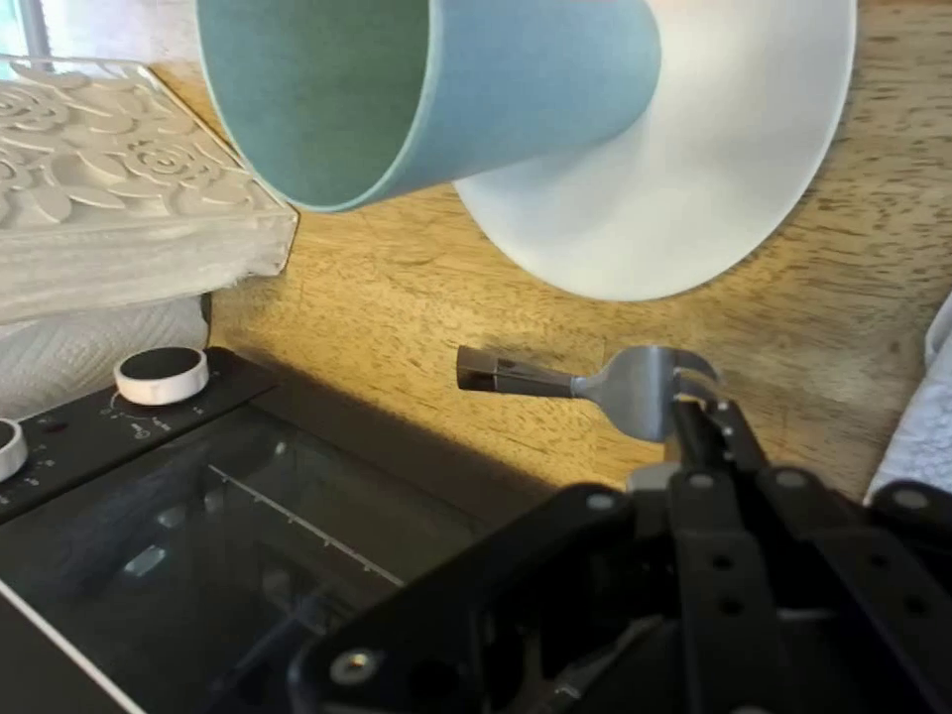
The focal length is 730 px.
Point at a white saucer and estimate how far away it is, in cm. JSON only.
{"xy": [625, 219], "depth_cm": 28.3}
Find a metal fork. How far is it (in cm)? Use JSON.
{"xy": [652, 373], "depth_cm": 18.5}
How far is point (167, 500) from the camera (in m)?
0.325
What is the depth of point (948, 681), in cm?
7.4
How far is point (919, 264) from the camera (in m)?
0.237
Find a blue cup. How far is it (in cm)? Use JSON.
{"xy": [387, 97], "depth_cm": 24.5}
